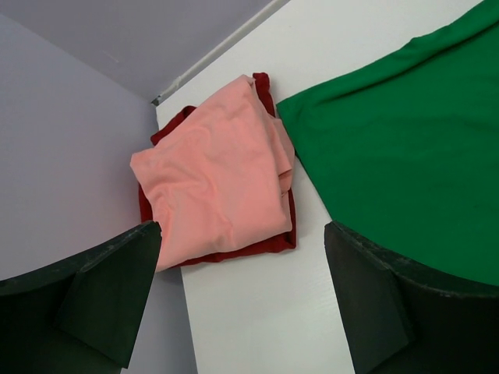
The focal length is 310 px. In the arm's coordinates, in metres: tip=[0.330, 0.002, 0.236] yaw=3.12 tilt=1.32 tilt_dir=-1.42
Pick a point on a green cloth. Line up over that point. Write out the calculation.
Green cloth: pixel (395, 138)
Where the gripper would land: (361, 271)
Offset right in the picture ≈ 0.057 m
Offset up in the picture ≈ 0.140 m
Picture right, in the arm's axes = (cos(yaw), sin(yaw)) = (cos(3.12), sin(3.12)) = (-1.000, 0.022)
Picture up, in the arm's axes = (-sin(yaw), cos(yaw)) = (-0.022, -1.000)
Move = offset right · picture right + offset up · picture up = 0.057 · (-1.000, 0.022) + 0.140 · (-0.022, -1.000) = (-0.060, -0.139) m
New position = tip + move = (0.330, 0.002) + (-0.060, -0.139) = (0.270, -0.137) m
Distance to move = √((-0.060)² + (-0.139)²) = 0.151 m
Lined up to begin with (within 0.02 m)? 0.151 ≥ 0.02, so no
